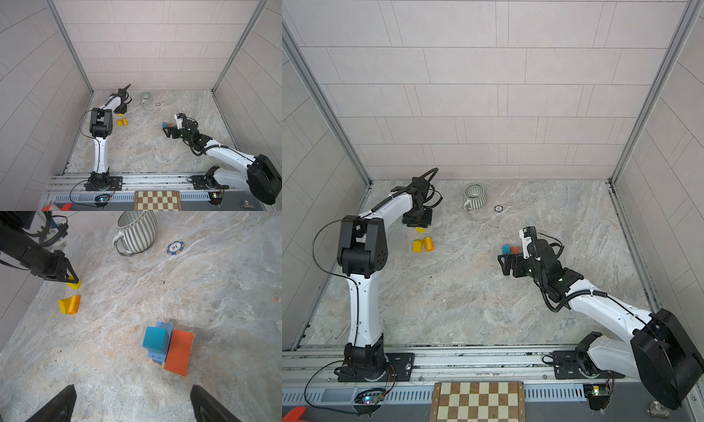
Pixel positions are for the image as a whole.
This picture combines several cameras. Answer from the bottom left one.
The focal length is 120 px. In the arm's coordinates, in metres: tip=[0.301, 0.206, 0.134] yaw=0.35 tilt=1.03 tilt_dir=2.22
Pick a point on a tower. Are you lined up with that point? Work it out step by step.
Tower: at (168, 346)
Where the gripper would land if lowered straight down: (163, 392)
Gap right in the image ≈ 0.022 m
Gap up in the image ≈ 0.059 m
Image right, in the arm's axes = (cos(yaw), sin(yaw)) = (cos(0.35), sin(0.35)) = (0.939, 0.343)
Image up, in the arm's axes = (-sin(yaw), cos(yaw)) = (-0.343, 0.939)
Move = gap right × image right + gap up × image up = 0.022 × (0.939, 0.343) + 0.059 × (-0.343, 0.939) = (0.000, 0.063) m
Target = tip + move = (0.301, 0.206) + (0.000, 0.063) = (0.301, 0.269) m
Length of the move = √(0.000² + 0.063²) = 0.063 m
Lined up (within 0.02 m)? 0.063 ≥ 0.02, so no
